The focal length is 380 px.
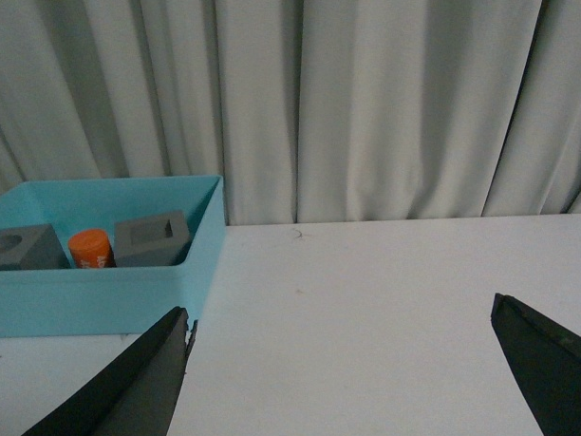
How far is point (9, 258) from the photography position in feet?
1.419

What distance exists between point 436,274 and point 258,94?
1.158ft

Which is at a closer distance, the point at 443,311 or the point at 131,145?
the point at 443,311

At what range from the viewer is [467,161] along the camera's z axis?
0.591 metres

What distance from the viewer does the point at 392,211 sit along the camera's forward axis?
645 mm

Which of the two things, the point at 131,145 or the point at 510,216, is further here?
the point at 510,216

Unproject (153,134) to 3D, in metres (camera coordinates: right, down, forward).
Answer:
(-0.203, -0.123, 0.561)

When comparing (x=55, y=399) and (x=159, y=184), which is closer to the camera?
(x=55, y=399)

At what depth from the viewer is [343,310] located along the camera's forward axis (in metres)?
0.471

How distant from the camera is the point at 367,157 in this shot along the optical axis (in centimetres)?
59.3

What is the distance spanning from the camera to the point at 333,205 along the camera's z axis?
63.2cm

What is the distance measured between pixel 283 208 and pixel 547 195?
0.442 meters

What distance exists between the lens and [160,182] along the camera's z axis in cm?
57.6

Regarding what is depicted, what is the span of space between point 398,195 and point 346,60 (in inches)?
9.41

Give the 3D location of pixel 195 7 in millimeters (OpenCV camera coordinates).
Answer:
(-116, -257, 463)

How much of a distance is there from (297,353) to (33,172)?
0.490 m

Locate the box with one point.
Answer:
[95, 296]

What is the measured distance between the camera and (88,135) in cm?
57.5
